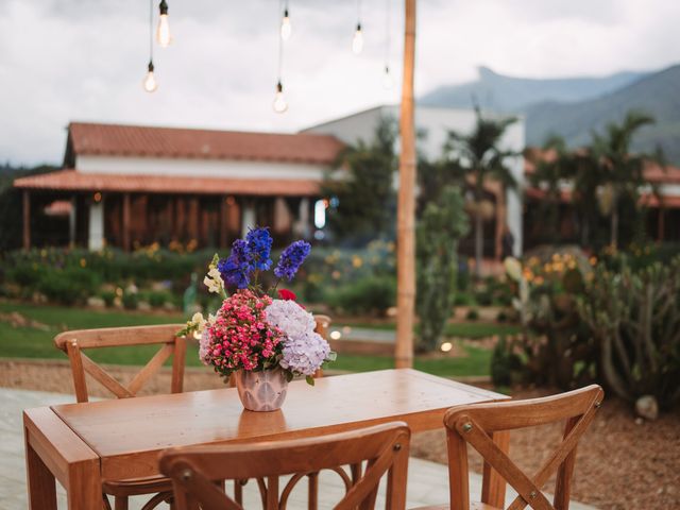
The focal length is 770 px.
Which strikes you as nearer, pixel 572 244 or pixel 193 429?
pixel 193 429

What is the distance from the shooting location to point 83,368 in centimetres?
359

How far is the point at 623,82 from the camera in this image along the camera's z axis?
28.4 m

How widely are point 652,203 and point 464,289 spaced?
35.0 ft

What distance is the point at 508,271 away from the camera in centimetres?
975

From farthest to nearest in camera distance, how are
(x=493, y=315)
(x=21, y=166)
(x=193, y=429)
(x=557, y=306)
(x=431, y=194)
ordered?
(x=431, y=194), (x=493, y=315), (x=21, y=166), (x=557, y=306), (x=193, y=429)

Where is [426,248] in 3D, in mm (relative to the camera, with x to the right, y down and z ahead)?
(1170, -93, 10445)

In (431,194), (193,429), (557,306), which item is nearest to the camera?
(193,429)

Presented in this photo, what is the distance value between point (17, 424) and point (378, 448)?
4889 mm

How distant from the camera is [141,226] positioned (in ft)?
70.5

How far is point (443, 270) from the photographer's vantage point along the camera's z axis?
1070cm

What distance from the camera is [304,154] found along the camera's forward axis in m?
25.6

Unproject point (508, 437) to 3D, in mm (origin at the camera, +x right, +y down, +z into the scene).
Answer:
(720, 779, 3303)

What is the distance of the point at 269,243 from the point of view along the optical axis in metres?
2.89

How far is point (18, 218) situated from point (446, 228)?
19.8 feet

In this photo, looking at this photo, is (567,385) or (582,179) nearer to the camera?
(567,385)

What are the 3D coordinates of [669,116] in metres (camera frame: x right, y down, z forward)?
(10.73, -4.51, 25.14)

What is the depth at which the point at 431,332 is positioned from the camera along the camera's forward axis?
36.8ft

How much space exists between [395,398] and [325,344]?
55 cm

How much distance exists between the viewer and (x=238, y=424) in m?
2.85

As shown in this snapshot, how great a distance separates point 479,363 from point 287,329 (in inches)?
311

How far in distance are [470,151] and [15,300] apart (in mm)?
16954

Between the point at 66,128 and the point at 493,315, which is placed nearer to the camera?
the point at 66,128
